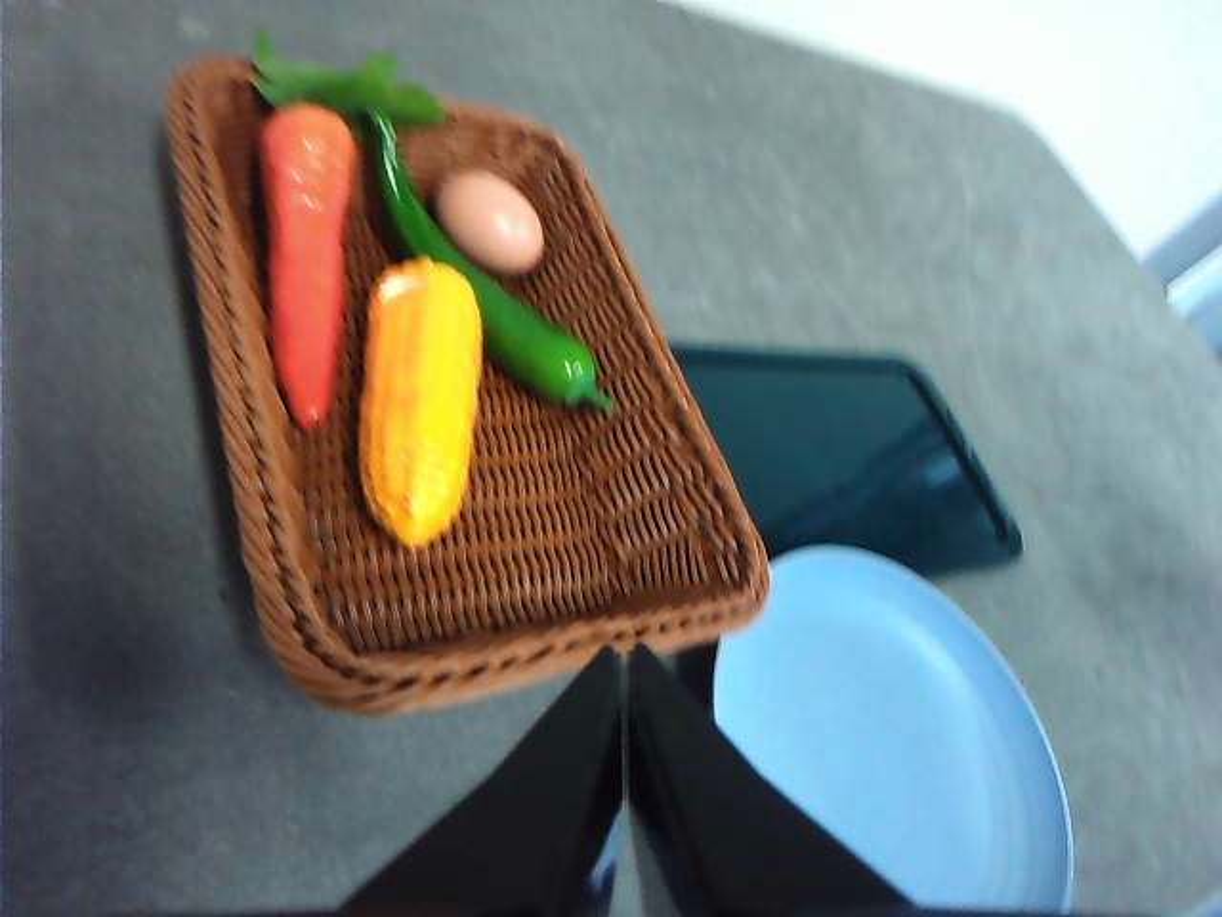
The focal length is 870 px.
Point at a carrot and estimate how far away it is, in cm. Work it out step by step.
Location: (306, 249)
Opposite edges: (310, 104), (310, 428)
Size in the image = 428 − 104 = 324 px
Real size ≈ 14.0 cm
Depth = focal length × real size ÷ size in the image = 870 × 14.0 ÷ 324 = 37.6 cm
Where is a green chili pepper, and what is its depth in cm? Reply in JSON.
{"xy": [499, 318], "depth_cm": 40.1}
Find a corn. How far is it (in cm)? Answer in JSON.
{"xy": [421, 398], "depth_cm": 32.8}
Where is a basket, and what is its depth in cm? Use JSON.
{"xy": [289, 554], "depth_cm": 26.6}
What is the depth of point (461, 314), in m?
0.36
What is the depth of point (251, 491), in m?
0.27
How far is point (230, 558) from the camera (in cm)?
32.5
